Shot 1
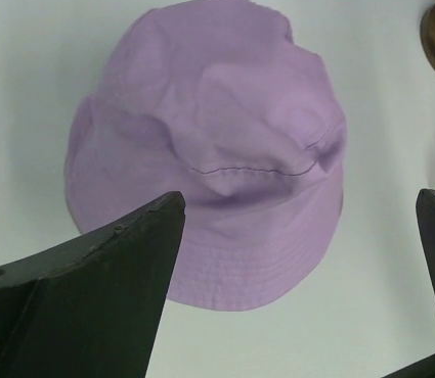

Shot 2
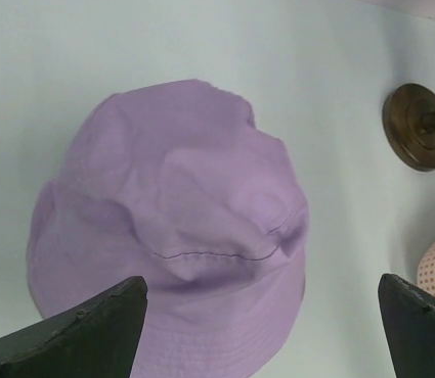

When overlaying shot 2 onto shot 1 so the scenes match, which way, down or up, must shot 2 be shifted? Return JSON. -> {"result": "up"}
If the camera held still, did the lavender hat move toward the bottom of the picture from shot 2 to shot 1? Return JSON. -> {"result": "no"}
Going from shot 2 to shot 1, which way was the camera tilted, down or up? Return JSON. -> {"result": "down"}
